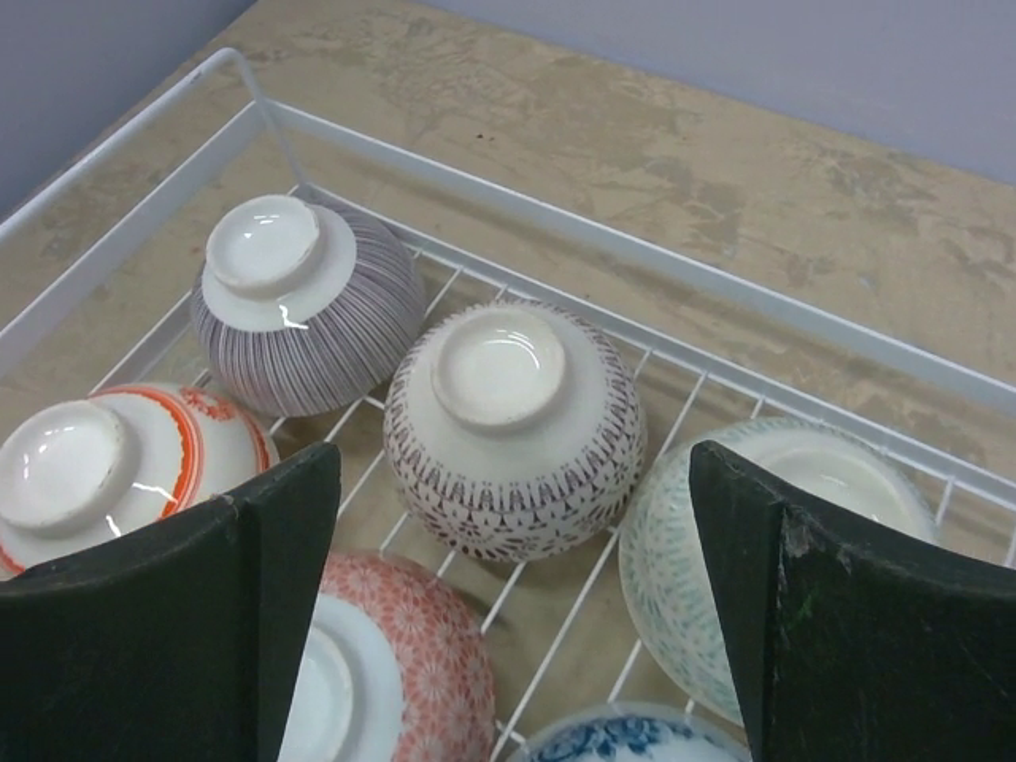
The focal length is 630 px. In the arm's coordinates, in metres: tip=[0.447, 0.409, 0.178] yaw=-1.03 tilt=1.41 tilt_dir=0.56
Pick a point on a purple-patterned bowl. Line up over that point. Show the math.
Purple-patterned bowl: at (516, 416)
Spot straight below the gripper: (541, 567)
Offset right in the image: about -0.004 m
Offset up in the image: about 0.036 m
Image right, in the arm's axes = (cos(yaw), sin(yaw)) = (cos(-1.03), sin(-1.03)) = (0.515, -0.857)
Image up, in the arm's axes = (-sin(yaw), cos(yaw)) = (0.857, 0.515)
Move = offset right * image right + offset up * image up = -0.004 * (0.515, -0.857) + 0.036 * (0.857, 0.515) = (0.029, 0.022) m
Target = tip + move = (0.447, 0.409) + (0.029, 0.022) = (0.476, 0.431) m
Distance to move = sqrt(0.029^2 + 0.022^2) = 0.036 m
Lined up already (within 0.02 m)? 0.036 >= 0.02, so no
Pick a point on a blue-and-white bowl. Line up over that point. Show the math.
Blue-and-white bowl: at (632, 731)
Spot straight below the gripper: (541, 567)
Offset right in the image: about 0.030 m
Offset up in the image: about -0.057 m
Image right, in the arm's axes = (cos(yaw), sin(yaw)) = (cos(-1.03), sin(-1.03)) = (0.515, -0.857)
Image up, in the arm's axes = (-sin(yaw), cos(yaw)) = (0.857, 0.515)
Move = offset right * image right + offset up * image up = 0.030 * (0.515, -0.857) + (-0.057) * (0.857, 0.515) = (-0.033, -0.055) m
Target = tip + move = (0.447, 0.409) + (-0.033, -0.055) = (0.414, 0.354) m
Distance to move = sqrt((-0.033)^2 + (-0.055)^2) = 0.064 m
Lined up already (within 0.02 m)? 0.064 >= 0.02, so no
